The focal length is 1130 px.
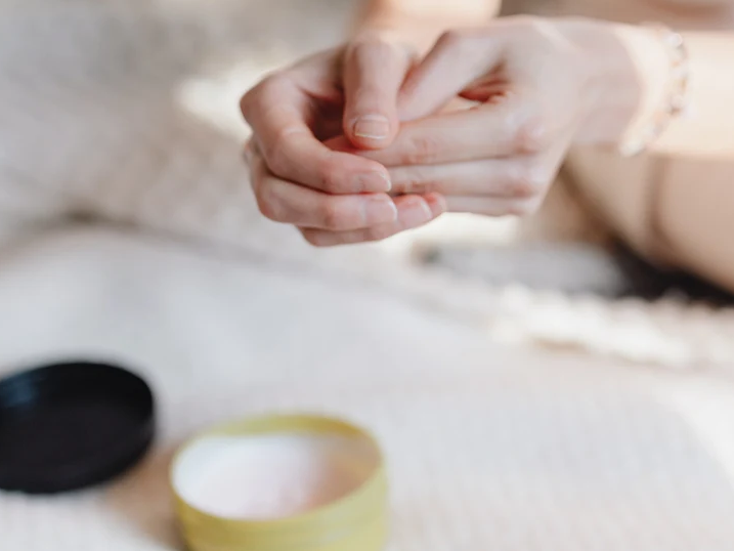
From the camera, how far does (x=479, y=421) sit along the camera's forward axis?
0.72 metres

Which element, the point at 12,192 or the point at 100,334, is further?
the point at 12,192

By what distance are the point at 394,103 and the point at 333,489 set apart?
22cm

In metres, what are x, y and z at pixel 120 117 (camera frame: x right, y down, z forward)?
(-0.23, -0.15, 1.05)

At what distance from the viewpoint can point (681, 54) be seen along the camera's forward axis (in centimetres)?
73

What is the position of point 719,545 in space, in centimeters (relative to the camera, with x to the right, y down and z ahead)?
(19, 15, 61)

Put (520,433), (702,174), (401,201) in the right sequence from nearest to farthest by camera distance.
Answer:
(401,201) → (520,433) → (702,174)

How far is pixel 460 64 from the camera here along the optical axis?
0.61 meters

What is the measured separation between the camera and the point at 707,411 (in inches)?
28.0

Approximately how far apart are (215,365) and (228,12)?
0.52 metres

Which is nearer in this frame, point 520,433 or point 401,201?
point 401,201

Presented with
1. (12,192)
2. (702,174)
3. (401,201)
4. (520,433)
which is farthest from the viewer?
(12,192)

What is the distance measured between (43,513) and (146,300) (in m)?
0.23

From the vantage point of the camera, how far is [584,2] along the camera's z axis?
1032 millimetres

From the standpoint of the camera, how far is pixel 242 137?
1023mm

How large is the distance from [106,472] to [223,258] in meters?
0.27

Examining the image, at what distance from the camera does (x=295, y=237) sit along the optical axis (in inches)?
35.3

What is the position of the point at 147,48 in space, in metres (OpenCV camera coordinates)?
(-0.22, -0.23, 1.15)

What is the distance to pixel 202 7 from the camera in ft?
3.89

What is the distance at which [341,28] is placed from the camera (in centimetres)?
120

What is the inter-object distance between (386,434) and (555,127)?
0.22 m

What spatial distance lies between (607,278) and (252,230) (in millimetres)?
295

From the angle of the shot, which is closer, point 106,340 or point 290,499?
point 290,499
